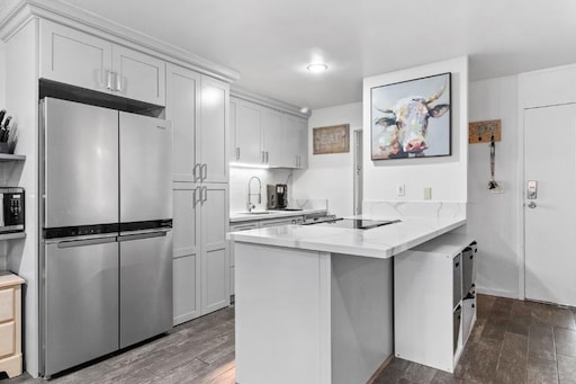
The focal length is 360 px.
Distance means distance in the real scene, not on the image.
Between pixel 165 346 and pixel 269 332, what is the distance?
1125 millimetres

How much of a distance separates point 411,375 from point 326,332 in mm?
890

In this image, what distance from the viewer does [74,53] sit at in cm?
233

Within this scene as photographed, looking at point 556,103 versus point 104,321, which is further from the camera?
point 556,103

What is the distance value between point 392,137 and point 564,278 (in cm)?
218

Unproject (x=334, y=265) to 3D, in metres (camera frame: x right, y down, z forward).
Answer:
(0.23, 0.36, 1.78)

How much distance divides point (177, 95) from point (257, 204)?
2.25 m

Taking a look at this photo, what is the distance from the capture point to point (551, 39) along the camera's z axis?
288cm

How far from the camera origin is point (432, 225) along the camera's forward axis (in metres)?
2.69

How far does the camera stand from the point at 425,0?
2.26 meters

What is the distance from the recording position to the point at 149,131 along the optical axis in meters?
2.69

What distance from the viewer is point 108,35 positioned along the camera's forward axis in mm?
2483

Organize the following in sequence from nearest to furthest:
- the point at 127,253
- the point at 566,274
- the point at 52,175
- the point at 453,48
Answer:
the point at 52,175 < the point at 127,253 < the point at 453,48 < the point at 566,274

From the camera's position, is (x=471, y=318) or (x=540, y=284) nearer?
(x=471, y=318)

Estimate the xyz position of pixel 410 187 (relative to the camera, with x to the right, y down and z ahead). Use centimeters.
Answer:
(121, -5, 358)

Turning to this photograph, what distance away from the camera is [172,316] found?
2905 millimetres

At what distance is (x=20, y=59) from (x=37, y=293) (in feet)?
5.00

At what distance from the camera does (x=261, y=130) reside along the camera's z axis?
15.0 feet

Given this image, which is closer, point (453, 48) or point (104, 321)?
point (104, 321)

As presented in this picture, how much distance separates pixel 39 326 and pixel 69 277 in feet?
1.04

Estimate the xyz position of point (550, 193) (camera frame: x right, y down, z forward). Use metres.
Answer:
(2.63, 0.01, 3.63)

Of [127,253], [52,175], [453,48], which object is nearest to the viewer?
[52,175]

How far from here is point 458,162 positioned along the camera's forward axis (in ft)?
10.8
